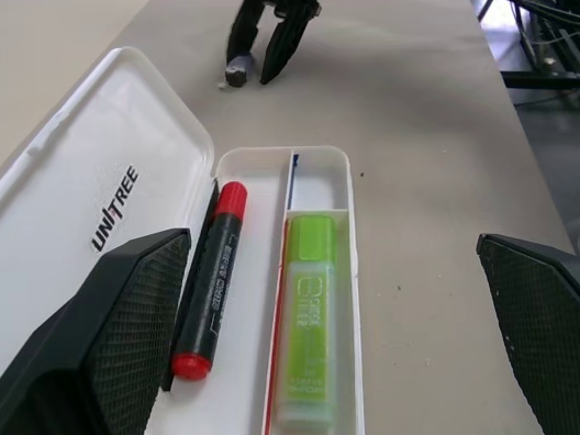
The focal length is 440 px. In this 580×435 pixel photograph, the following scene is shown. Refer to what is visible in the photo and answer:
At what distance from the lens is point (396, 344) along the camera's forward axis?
188 millimetres

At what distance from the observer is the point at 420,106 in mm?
322

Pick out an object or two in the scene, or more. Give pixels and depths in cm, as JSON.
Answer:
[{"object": "red marker", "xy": [208, 281], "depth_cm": 20.2}]

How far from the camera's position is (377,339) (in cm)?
18.9

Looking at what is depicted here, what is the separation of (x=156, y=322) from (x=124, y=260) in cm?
1.4

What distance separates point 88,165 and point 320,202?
0.400ft

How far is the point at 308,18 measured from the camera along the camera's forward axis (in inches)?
13.67

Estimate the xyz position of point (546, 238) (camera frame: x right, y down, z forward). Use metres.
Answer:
(0.137, 0.011, 0.225)

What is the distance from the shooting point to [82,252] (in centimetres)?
16.6

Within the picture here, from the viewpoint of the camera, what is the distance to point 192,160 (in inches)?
10.18

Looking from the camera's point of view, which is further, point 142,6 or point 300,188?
point 142,6

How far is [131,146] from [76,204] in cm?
5.0

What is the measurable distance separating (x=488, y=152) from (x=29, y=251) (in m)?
0.26

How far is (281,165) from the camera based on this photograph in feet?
0.90

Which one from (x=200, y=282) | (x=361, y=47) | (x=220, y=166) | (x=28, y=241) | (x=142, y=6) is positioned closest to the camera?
(x=28, y=241)

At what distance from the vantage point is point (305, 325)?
19.0 cm

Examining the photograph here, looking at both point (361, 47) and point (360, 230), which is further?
point (361, 47)

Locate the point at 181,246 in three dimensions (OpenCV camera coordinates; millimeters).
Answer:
(-25, 7, 99)
